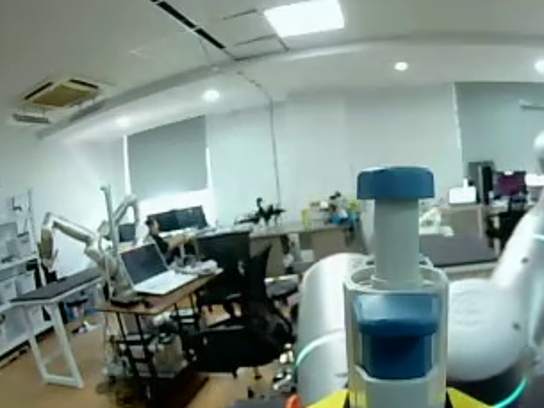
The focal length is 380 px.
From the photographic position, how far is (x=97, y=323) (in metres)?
4.163

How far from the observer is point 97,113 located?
170.25 inches

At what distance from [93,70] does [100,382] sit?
2751 mm

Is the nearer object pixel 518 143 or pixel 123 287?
pixel 123 287

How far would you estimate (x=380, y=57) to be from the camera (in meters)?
3.779

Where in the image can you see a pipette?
(395, 396)

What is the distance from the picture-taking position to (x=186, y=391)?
2309mm

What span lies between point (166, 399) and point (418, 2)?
3.471 meters

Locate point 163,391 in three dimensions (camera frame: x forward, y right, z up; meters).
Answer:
(2.339, -0.837, -1.223)

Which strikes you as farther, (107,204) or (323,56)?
(323,56)

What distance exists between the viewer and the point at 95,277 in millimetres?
3139

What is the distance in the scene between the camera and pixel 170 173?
235.81 inches

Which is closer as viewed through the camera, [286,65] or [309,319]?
[309,319]

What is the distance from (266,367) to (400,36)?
3.248m

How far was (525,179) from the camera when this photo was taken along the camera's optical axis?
14.671 feet

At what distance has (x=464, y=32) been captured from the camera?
125.73 inches

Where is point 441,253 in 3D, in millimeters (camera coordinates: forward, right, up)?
(1858, 895, -262)

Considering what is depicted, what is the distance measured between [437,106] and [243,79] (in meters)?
2.693
